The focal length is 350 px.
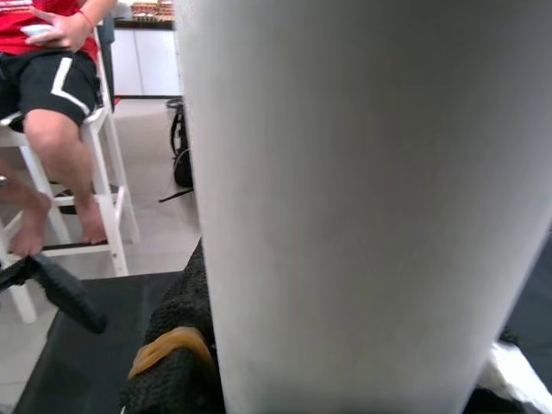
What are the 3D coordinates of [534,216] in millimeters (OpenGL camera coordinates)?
(34, -2, -46)

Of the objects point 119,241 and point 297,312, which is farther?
point 119,241

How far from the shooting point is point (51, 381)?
0.253m

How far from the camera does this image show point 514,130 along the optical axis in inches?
1.54

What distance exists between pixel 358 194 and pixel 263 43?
0.020 m

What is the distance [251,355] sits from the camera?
59mm

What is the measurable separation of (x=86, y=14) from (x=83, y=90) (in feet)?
0.747

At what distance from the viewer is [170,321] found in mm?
64

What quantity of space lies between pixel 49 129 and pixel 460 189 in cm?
102.9

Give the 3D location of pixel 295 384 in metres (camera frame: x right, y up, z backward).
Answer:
(0.003, -0.031, -0.059)

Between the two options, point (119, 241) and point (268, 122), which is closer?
point (268, 122)

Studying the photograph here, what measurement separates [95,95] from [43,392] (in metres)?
0.984

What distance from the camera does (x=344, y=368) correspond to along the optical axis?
56mm

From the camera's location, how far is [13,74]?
921 mm

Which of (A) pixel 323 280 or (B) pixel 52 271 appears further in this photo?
(B) pixel 52 271

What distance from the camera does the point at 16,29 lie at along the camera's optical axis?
0.928 metres

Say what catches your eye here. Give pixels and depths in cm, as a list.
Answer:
- person (52, 78): 91.5 cm
- leg (362, 198): 4.3 cm

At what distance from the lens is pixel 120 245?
3.867 ft
